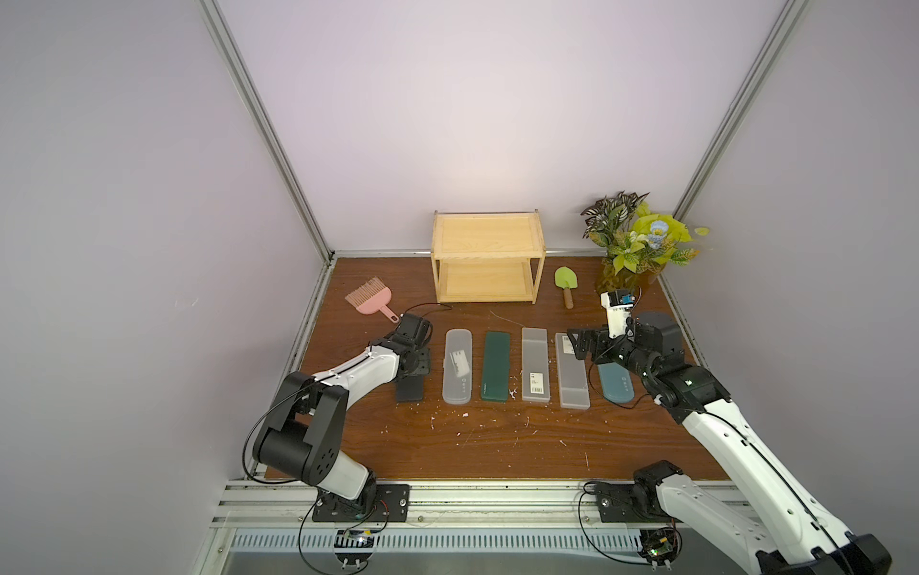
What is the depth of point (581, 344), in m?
0.680
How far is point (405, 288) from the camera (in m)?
1.143
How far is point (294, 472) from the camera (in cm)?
44.0
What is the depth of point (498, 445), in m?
0.828
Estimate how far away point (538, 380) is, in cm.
90.4
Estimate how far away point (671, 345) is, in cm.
54.7
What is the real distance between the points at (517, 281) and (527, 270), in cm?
6.5
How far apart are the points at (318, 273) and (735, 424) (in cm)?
121.4
